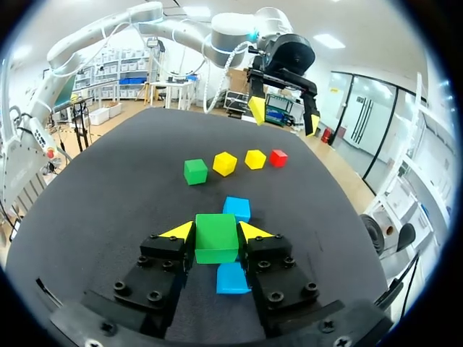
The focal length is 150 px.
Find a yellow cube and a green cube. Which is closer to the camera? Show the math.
Yellow cube: pixel (224, 164), depth ≈ 27.5 cm
Green cube: pixel (215, 229), depth ≈ 9.8 cm
Depths: 9.8 < 27.5
Closer to the camera: green cube
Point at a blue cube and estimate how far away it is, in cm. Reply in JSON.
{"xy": [236, 206], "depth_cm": 18.9}
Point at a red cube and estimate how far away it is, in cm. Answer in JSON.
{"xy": [278, 158], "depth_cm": 33.9}
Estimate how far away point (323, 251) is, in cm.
16.9
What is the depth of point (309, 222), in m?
0.219
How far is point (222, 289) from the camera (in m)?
0.104
